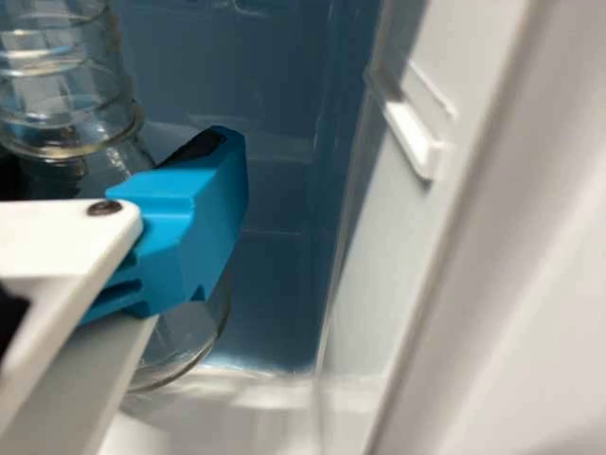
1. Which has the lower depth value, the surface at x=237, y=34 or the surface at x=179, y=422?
the surface at x=179, y=422
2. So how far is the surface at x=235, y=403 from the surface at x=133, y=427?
4.6 cm
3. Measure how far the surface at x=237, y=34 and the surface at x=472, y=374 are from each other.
22.2 cm
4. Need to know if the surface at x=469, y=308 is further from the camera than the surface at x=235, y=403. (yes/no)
no
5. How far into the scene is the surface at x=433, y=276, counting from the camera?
8.2 cm
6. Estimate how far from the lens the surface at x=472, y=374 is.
8.6 cm
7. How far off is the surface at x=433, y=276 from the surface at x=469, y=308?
0.9 cm
